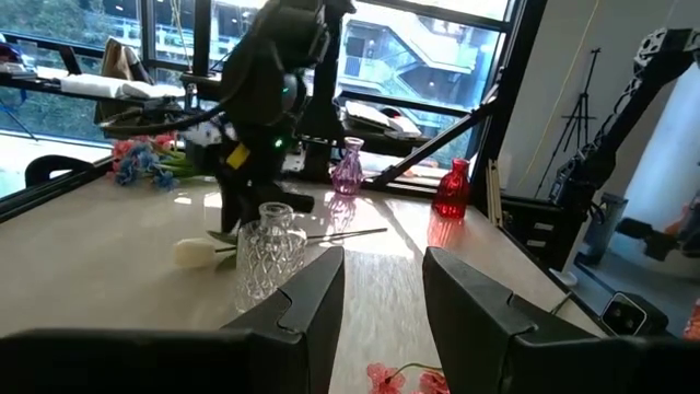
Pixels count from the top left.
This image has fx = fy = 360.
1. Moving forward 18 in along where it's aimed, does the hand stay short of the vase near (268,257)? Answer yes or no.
no
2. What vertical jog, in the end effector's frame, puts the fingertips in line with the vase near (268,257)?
4.1 in down
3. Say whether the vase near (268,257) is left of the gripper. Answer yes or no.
yes
